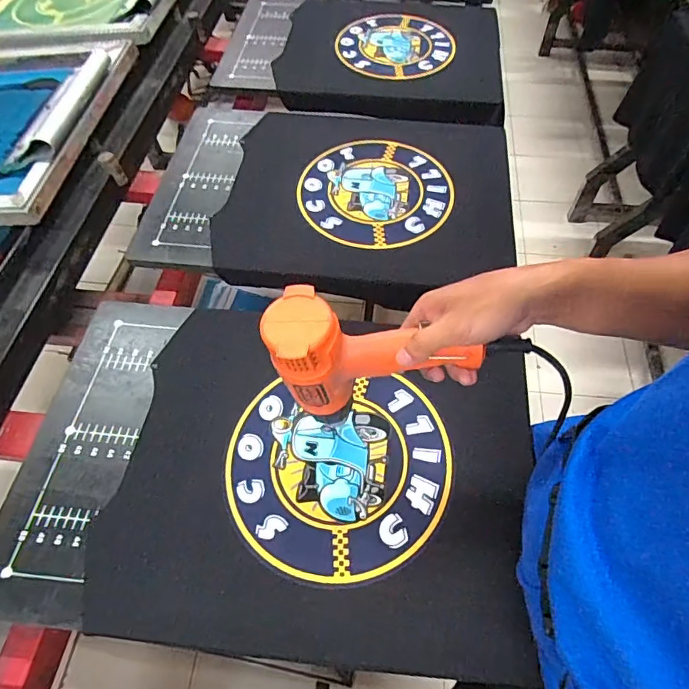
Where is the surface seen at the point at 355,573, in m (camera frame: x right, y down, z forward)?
(0.013, 0.242, 0.501)

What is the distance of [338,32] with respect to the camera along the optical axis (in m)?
1.139

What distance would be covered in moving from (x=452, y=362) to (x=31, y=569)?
1.614 ft

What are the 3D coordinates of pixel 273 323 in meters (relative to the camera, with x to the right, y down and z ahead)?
(-0.057, -0.017, 0.389)

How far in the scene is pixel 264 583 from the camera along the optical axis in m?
0.498

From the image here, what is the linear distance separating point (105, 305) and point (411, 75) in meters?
0.803

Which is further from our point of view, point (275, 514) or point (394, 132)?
point (394, 132)

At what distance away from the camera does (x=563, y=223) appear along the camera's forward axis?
2.066 metres

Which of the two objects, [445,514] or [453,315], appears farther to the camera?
[445,514]

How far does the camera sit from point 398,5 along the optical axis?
1.232 m

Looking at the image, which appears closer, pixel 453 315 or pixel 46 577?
pixel 453 315

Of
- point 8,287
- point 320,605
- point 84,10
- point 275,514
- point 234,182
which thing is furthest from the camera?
point 84,10

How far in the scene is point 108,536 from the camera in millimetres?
531

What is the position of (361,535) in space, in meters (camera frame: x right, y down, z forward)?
(0.019, 0.211, 0.523)

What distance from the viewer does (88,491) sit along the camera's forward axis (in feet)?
1.841

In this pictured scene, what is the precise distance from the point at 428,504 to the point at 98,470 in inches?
15.30

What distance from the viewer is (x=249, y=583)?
499mm

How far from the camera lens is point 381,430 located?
58.6cm

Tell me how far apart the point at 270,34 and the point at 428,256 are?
78.0cm

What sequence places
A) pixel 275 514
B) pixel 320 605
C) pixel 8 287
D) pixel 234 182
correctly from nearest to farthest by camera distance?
pixel 320 605, pixel 275 514, pixel 8 287, pixel 234 182

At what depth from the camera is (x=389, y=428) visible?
58.8cm

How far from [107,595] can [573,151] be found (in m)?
2.641

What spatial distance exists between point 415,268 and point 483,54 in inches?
25.98
